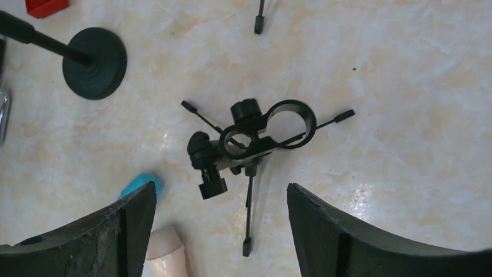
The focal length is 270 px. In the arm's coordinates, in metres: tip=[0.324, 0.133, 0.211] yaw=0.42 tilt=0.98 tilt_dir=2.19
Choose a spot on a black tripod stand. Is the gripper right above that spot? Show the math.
Black tripod stand: pixel (95, 57)
Spot straight below the gripper: (227, 187)
Gap right in the picture ~ -0.251 m
Gap up in the picture ~ 0.177 m
Picture right, in the arm's axes = (cos(yaw), sin(yaw)) = (cos(0.42), sin(0.42)) = (0.913, 0.408)
Picture up, in the arm's axes = (-sin(yaw), cos(yaw)) = (-0.408, 0.913)
Move = gap right * picture right + gap up * picture up = -0.251 * (0.913, 0.408) + 0.177 * (-0.408, 0.913) = (-0.301, 0.059) m
Goal = tip + move = (0.324, 0.133) + (-0.301, 0.059) = (0.023, 0.192) m
Length of the move = sqrt((-0.301)**2 + 0.059**2) = 0.307 m
Lined up (within 0.02 m)? 0.307 >= 0.02, so no
